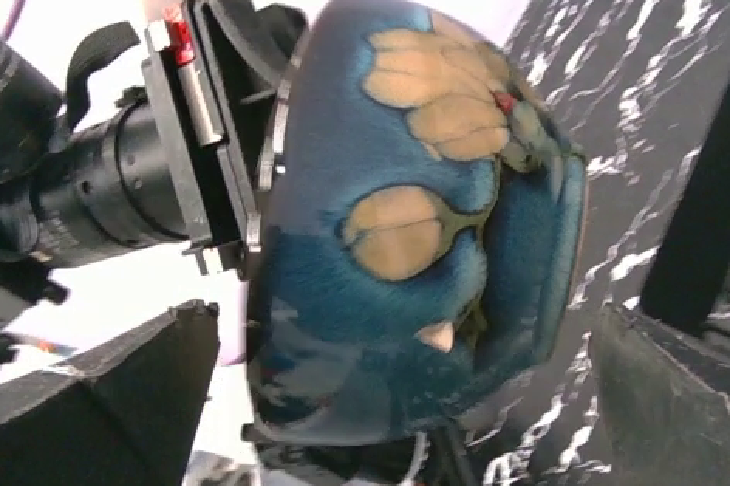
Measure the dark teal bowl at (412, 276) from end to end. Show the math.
Physical span ≈ 10.0 cm
Edge pixels: (385, 439), (454, 21)
Span in the image = √((454 - 385)² + (439 - 21)²) = 424 px
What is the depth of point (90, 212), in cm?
26.5
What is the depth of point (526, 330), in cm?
16.0
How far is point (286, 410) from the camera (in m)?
0.148
